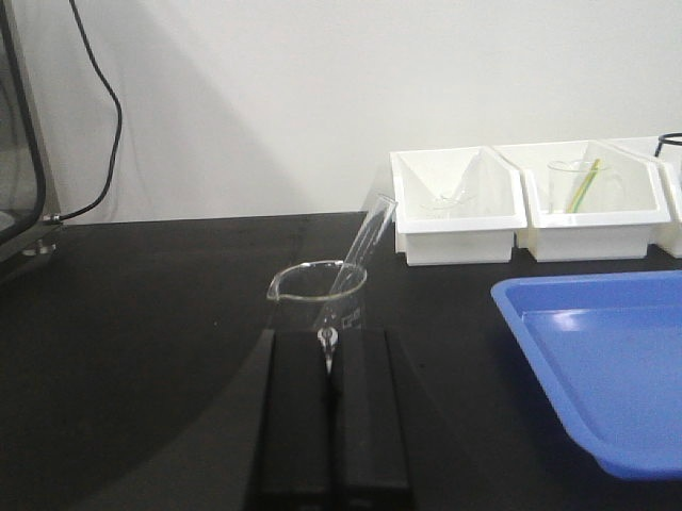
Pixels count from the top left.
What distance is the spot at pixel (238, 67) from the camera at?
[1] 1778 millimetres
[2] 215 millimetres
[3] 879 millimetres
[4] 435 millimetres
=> [3] 879 millimetres
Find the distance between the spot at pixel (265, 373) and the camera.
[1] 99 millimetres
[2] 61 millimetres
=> [1] 99 millimetres
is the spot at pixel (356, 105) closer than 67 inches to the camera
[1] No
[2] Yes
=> [2] Yes
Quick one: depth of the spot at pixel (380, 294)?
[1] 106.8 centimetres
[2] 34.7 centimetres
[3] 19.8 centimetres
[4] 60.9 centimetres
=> [4] 60.9 centimetres
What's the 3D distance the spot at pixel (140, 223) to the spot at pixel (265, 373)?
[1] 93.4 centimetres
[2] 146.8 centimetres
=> [1] 93.4 centimetres
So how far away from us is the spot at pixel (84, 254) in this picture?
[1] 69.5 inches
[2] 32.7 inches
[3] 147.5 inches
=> [2] 32.7 inches
